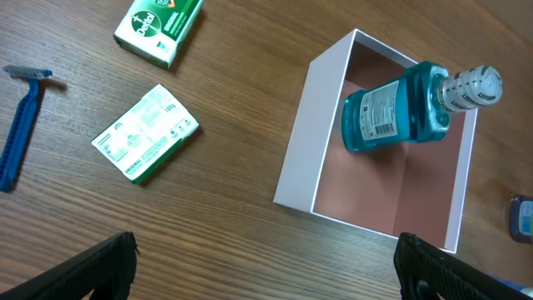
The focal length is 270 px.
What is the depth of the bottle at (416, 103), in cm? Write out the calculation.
Real size ≈ 16.7 cm
Opposite edges: (342, 114), (501, 91)
Size in the image = √((501 − 342)² + (114 − 91)²) = 161 px
Distance = focal length × real size ÷ size in the image = 270 × 16.7 ÷ 161 = 28.0 cm
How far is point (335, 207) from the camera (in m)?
0.350
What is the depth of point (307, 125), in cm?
29.9
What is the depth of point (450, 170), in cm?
32.7
